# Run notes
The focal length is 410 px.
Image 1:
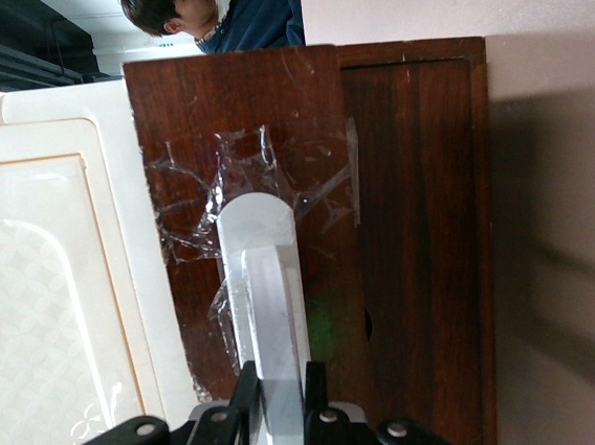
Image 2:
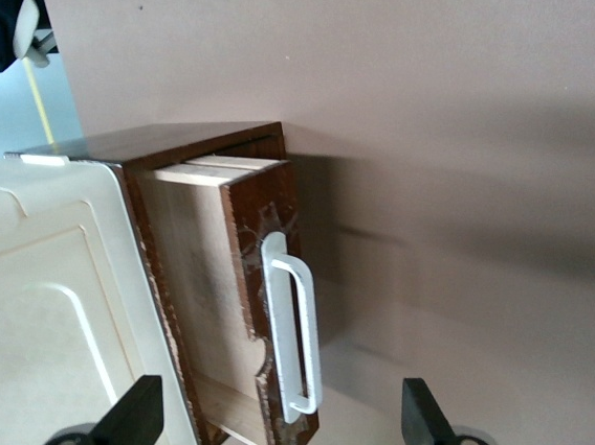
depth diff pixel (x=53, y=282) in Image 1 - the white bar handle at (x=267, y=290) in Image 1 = 11.1 cm
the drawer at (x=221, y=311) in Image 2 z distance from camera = 44.4 cm
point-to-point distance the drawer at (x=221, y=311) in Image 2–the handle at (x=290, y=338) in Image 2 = 10.2 cm
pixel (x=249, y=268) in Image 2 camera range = 33.5 cm
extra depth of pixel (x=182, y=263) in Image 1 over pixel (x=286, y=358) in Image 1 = 2.9 cm
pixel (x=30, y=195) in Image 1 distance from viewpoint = 24.1 cm
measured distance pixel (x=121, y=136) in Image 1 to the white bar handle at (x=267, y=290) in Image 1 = 15.8 cm
